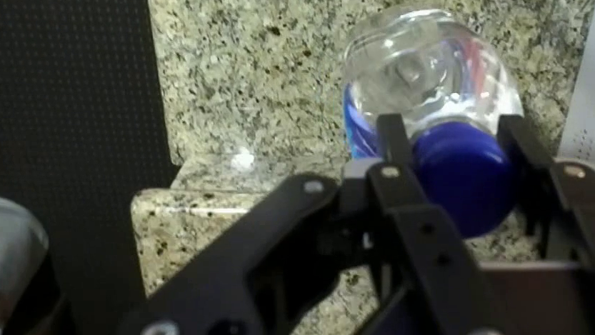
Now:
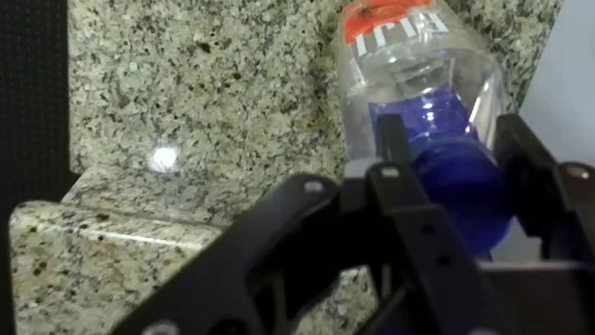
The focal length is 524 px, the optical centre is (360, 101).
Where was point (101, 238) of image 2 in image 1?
[210, 214]
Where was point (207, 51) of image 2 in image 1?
[277, 33]
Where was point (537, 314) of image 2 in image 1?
on the gripper
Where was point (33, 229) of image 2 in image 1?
[151, 213]
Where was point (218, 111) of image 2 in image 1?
[294, 89]
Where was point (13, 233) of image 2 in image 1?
[135, 219]
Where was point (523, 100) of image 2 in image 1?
[587, 35]
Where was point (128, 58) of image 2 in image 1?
[208, 52]
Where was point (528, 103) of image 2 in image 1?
[593, 35]
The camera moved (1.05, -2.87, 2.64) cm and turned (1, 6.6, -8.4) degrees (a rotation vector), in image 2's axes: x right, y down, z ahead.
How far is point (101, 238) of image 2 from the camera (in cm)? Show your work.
Same point in image 1: (210, 214)
Lens distortion: small
With the camera's turn undone = (210, 214) rotated by (-1, -6.6, 8.4) degrees = (125, 200)
Shift in y = 200 − 238 = -38 px
Pixels from centre = 200 − 101 = 99 px
Depth = (focal length × move down − pixels from centre × move ahead) / shift = (524 × (-2.87) − 99 × 2.64) / (-38) = (-1503.88 − 261.36) / (-38) = -1765.24 / (-38) = 46.5 cm
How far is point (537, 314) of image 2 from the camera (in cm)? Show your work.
Same point in image 1: it moves with the camera, so can't triangulate
Depth by eye ≈ 8.6 cm
